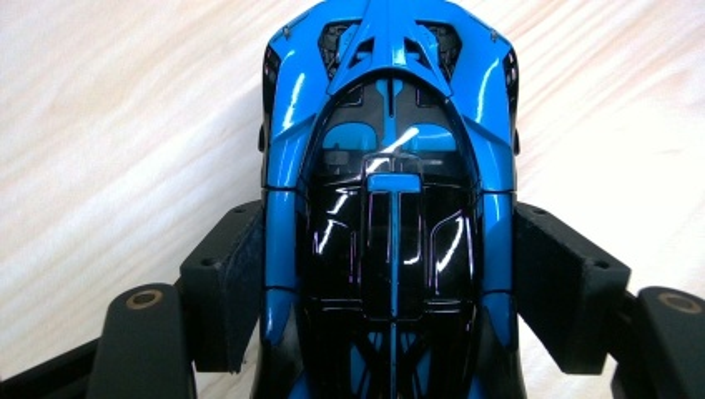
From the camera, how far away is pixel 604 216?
0.481ft

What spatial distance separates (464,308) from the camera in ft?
0.26

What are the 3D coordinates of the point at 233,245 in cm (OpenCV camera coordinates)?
(-2.3, 0.9, 6.9)

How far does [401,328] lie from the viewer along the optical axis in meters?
0.08

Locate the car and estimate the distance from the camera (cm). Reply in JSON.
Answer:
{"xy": [391, 206], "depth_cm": 7.8}

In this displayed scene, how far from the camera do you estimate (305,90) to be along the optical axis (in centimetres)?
8.5

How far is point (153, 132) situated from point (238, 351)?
4.71 inches

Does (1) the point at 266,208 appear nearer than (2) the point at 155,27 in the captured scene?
Yes

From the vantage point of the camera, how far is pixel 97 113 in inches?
6.15

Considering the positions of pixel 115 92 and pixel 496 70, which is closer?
pixel 496 70

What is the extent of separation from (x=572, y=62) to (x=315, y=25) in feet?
0.42

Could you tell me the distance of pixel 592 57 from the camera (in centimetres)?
15.9

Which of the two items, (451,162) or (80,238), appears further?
(80,238)

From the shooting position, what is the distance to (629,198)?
14.8 cm

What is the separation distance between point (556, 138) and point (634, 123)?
35mm

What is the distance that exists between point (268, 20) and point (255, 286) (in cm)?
13.2

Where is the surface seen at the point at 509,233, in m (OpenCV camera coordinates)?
(0.036, 0.008, 0.083)

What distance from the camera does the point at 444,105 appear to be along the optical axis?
84 mm
